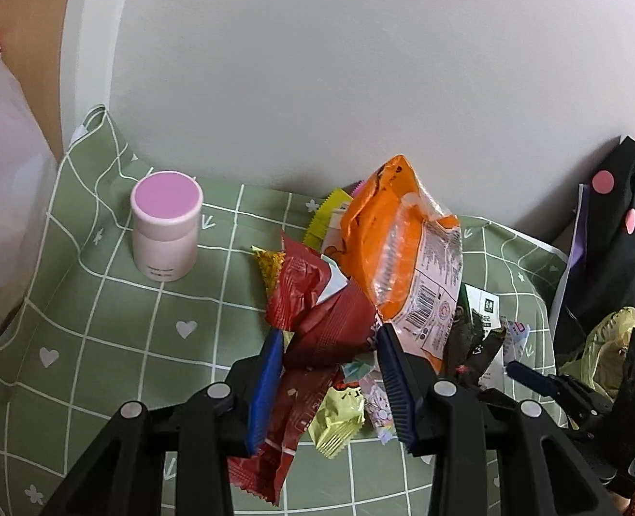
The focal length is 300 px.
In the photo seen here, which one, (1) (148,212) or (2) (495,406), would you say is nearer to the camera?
(2) (495,406)

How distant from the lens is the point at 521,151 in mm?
267

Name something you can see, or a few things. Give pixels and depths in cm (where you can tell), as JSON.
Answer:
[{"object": "orange bag", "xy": [404, 244], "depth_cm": 22.4}, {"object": "yellowish plastic bag", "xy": [607, 341]}, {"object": "pink lid", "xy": [167, 225], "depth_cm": 16.4}, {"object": "green checked cloth", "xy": [114, 332], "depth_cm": 16.4}]

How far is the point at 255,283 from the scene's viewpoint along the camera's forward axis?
23.7 cm

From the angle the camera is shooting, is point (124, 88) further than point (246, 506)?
Yes

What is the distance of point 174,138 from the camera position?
0.235 meters

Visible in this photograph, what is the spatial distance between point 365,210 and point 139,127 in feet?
0.710

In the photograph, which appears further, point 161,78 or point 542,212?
point 542,212

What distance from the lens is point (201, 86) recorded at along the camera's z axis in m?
0.202

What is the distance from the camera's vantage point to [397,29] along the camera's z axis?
175mm

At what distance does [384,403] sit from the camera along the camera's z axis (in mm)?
200

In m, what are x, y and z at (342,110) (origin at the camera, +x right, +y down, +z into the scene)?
(0.021, -0.128, 0.234)

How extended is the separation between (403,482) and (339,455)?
6.2 cm

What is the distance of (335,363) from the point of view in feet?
0.374

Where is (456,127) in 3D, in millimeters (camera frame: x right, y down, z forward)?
(135, -129, 248)

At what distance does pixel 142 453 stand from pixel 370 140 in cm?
27.7

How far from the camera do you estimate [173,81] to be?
192 mm

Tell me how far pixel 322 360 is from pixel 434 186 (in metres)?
0.263
